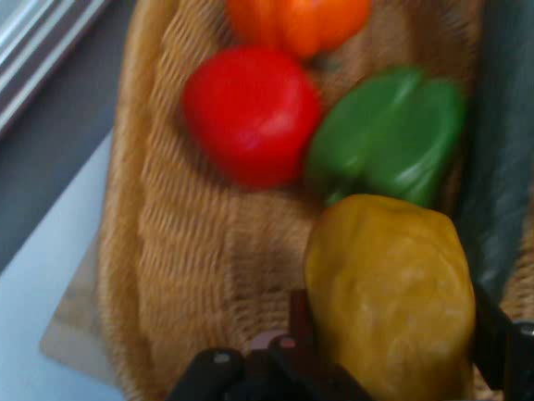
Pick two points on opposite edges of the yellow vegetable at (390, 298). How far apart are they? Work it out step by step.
True size ≈ 4.7 cm
Opposite edges: (309, 300), (474, 297)
Size in the image = √((474 - 309)² + (300 - 297)²) = 165 px
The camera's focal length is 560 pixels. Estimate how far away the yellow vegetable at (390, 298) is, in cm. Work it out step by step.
Distance = focal length × true size / size in the image = 560 × 4.7 / 165 = 16.0 cm
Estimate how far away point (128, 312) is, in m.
0.286
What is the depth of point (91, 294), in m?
0.321
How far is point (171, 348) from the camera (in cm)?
29.0
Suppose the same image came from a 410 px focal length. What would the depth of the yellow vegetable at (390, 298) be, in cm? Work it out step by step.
Distance = focal length × true size / size in the image = 410 × 4.7 / 165 = 11.7 cm
